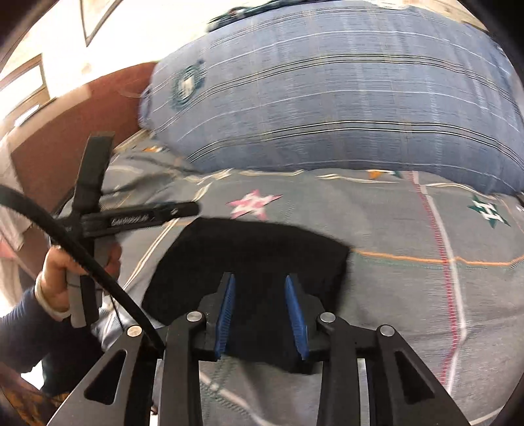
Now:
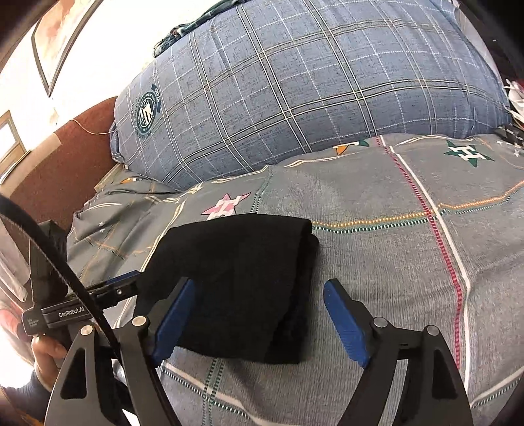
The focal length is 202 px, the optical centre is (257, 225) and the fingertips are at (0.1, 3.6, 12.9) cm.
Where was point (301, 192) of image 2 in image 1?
[334, 210]
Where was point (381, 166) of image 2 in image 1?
[410, 204]
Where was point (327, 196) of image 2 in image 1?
[358, 221]
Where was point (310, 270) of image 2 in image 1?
[337, 292]
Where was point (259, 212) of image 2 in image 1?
[294, 222]
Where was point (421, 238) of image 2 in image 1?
[433, 283]
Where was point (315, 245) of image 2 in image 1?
[344, 270]
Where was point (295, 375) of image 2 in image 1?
[305, 384]
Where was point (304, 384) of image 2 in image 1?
[311, 394]
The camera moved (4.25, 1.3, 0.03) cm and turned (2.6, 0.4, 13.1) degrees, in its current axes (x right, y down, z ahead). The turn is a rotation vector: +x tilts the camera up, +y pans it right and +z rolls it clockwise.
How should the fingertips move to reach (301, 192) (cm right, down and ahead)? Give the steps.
Match in image 1: (334, 210)
Lens distortion: too large to triangulate
Depth by eye: about 28.9 cm
Right of the camera: about 6.5 cm
Down from the camera: about -4.9 cm
Offset = (right, down, depth) - fingertips = (6.5, -4.9, 28.9) - (0.1, 3.6, 12.9) = (6.4, -8.5, 16.0) cm
Between the fingers? no
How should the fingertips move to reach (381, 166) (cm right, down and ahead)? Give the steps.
Match in image 1: (410, 204)
Lens distortion: too large to triangulate
Depth by eye: about 25.8 cm
Right of the camera: about 19.0 cm
Down from the camera: about -9.1 cm
Offset = (right, down, depth) - fingertips = (19.0, -9.1, 25.8) - (0.1, 3.6, 12.9) = (18.9, -12.7, 12.9) cm
Between the fingers? no
